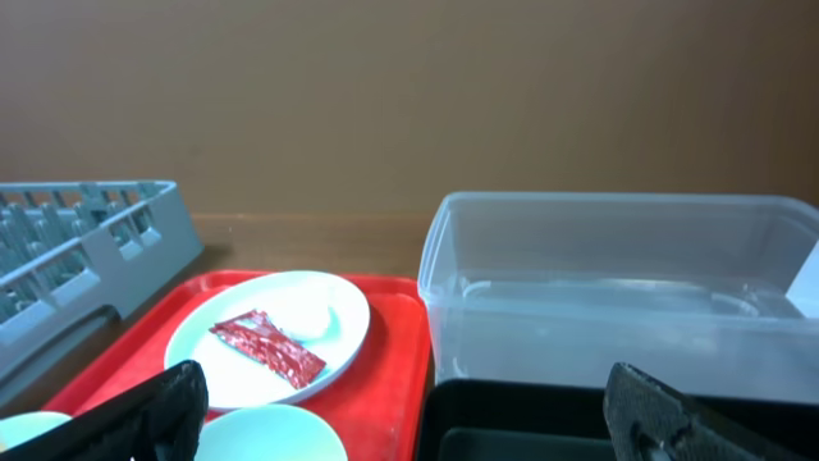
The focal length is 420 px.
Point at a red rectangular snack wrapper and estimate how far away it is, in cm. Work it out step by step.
Location: (248, 332)
Edges: (258, 361), (279, 330)
Span in the image = √((279 - 258)² + (361 - 330)²) = 37 px
True span ≈ 3.2 cm
Distance = focal length · true span / span in the image = 420 · 3.2 / 37 = 36.3 cm
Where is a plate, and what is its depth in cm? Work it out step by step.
Location: (246, 384)
Edges: (165, 351), (365, 328)
Span in the image = √((365 - 165)² + (351 - 328)²) = 201 px
True span ≈ 18.0 cm
Distance = focal length · true span / span in the image = 420 · 18.0 / 201 = 37.6 cm
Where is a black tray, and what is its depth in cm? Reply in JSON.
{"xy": [490, 421], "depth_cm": 29.5}
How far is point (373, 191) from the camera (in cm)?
64.0
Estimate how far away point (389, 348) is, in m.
0.378
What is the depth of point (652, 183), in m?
0.566
